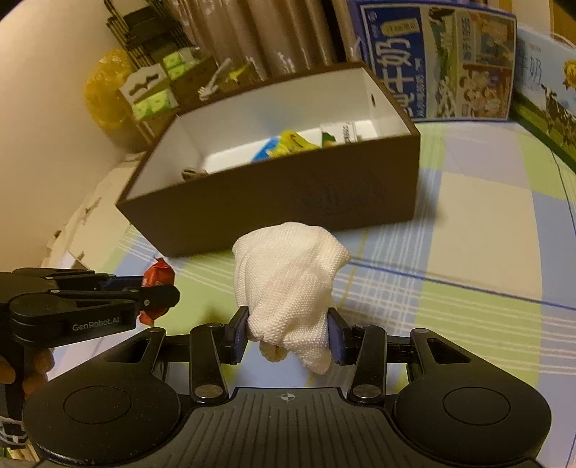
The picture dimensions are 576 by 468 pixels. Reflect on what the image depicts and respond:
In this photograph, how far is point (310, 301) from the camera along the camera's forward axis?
0.123m

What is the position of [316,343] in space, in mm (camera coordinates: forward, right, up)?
(120, 13, -44)

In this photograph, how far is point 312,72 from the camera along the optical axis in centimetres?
36.5

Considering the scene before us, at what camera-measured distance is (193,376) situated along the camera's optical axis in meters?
0.063

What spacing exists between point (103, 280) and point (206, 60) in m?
1.361

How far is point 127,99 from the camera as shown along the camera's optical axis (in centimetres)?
109.6

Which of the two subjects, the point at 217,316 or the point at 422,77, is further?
the point at 422,77

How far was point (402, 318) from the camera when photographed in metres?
0.235

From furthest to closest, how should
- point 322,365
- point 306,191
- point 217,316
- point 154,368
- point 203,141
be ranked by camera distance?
point 203,141
point 217,316
point 306,191
point 322,365
point 154,368

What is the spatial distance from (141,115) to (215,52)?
855mm

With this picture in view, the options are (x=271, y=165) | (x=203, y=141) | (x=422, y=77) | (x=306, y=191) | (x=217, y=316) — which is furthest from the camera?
(x=203, y=141)

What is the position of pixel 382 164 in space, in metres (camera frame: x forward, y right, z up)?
(0.230, 0.087, 0.078)

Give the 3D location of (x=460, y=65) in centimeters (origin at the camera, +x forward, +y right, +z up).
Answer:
(28.8, 27.8, 29.6)

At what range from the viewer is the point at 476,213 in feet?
0.890

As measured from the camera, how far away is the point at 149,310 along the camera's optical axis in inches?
7.52

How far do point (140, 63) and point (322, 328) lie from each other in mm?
1902

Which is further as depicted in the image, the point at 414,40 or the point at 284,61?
the point at 284,61

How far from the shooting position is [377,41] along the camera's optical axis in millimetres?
292

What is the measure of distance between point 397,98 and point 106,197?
1462mm

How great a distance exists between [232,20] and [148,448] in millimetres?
1866

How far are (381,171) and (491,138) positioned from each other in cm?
30.0

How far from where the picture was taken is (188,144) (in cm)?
46.2

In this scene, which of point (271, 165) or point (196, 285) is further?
point (196, 285)
